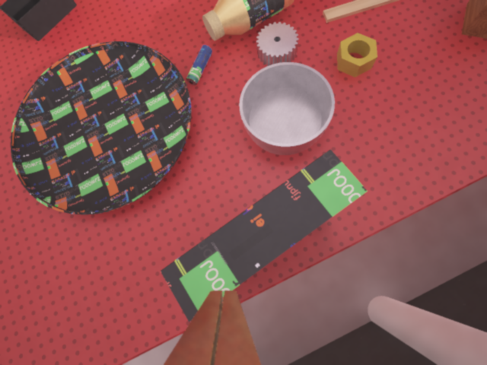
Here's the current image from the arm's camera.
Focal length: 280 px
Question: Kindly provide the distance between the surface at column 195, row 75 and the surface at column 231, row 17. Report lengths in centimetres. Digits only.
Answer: 8

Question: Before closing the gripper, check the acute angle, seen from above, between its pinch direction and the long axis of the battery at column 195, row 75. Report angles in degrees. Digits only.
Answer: 68

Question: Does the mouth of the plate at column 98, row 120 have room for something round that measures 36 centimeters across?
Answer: no

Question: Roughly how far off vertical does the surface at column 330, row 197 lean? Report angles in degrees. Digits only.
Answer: 90

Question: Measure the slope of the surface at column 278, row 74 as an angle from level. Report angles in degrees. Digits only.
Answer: 86

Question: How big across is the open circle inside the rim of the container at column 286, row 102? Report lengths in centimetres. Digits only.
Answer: 9

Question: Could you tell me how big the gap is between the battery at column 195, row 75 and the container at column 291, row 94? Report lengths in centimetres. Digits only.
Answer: 7

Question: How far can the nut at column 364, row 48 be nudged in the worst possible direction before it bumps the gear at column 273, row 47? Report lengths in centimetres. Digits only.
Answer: 5

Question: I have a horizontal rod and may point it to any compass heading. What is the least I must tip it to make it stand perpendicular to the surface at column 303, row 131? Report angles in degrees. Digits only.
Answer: 90

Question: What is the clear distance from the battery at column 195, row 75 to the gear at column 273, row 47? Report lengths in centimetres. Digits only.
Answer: 6

